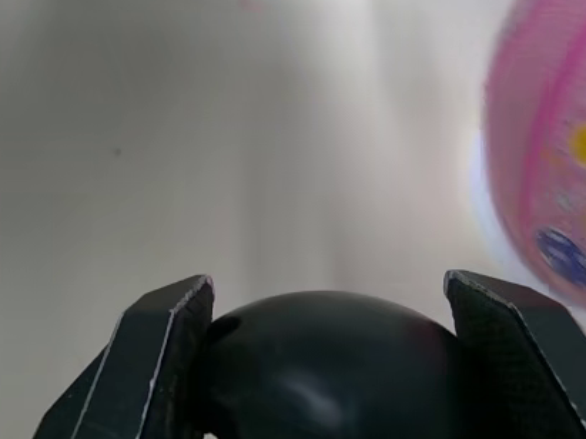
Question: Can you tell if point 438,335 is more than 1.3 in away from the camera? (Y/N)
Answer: Y.

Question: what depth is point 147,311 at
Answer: Roughly 74 mm.

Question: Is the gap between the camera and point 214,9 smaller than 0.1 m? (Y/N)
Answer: N.

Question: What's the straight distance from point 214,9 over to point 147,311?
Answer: Roughly 203 mm.

